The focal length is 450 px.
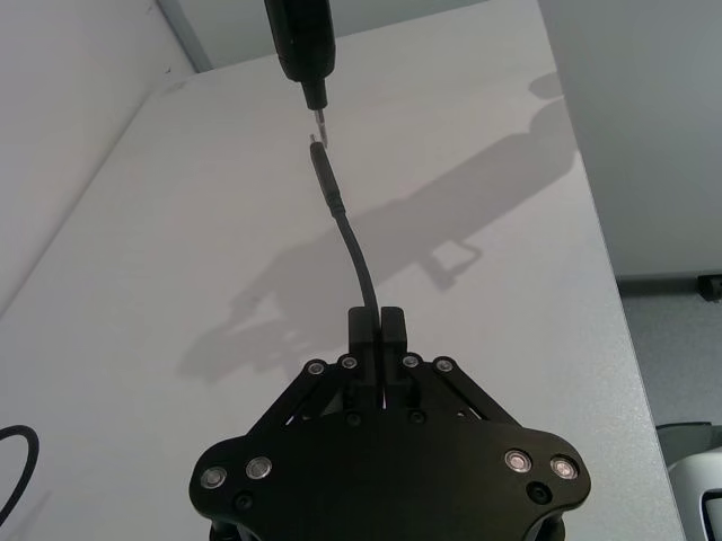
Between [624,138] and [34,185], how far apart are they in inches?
41.05

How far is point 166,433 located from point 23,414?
0.438ft

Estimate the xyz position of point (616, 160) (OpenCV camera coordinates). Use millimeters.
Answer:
(562, -245, 964)

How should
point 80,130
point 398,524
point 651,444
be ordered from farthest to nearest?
1. point 80,130
2. point 651,444
3. point 398,524

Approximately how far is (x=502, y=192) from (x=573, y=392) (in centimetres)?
18.9

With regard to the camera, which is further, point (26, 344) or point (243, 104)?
point (243, 104)

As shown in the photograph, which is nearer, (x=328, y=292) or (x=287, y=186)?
(x=328, y=292)

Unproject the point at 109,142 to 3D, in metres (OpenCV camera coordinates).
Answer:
(-0.384, -0.200, 0.676)

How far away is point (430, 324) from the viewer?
31.9 centimetres

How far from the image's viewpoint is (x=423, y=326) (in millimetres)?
319

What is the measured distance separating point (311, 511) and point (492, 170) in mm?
369

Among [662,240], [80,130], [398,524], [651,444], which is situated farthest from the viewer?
[662,240]

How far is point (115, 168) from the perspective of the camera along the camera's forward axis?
2.060ft

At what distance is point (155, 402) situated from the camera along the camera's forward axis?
33.6 centimetres

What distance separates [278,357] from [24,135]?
447mm

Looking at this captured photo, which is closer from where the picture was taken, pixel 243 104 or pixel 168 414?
pixel 168 414

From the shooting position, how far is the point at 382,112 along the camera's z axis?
0.53 m

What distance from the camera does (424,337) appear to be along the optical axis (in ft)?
1.03

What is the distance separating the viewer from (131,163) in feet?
2.06

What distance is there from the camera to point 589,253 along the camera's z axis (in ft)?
1.05

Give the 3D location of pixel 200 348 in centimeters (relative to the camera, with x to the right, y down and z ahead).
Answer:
(-13.2, 6.3, 36.7)

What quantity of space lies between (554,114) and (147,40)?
74.0cm

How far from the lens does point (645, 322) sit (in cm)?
118.6
